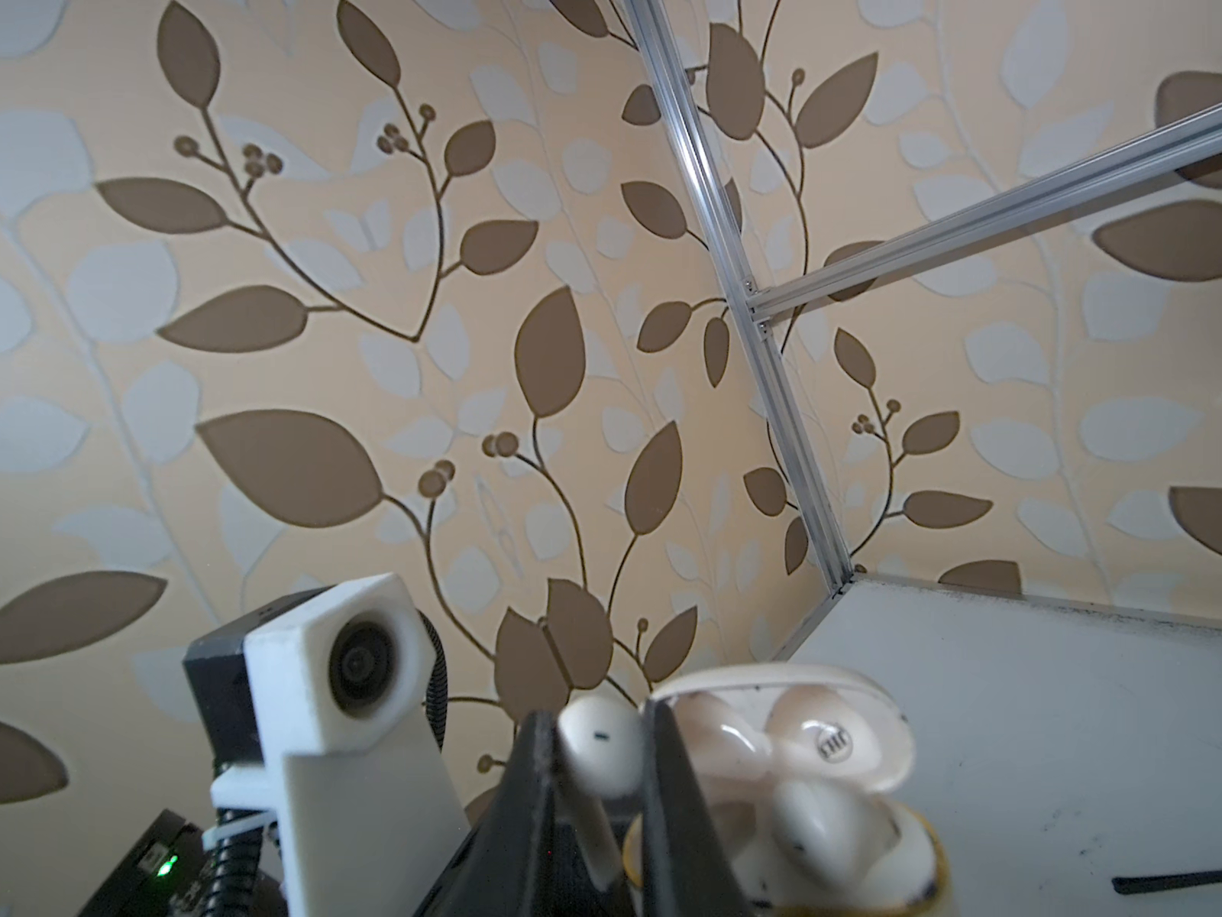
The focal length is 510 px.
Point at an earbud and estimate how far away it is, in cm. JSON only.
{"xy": [833, 826], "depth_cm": 8.3}
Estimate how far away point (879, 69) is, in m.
0.551
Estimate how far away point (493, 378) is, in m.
0.577
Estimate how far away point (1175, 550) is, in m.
0.514
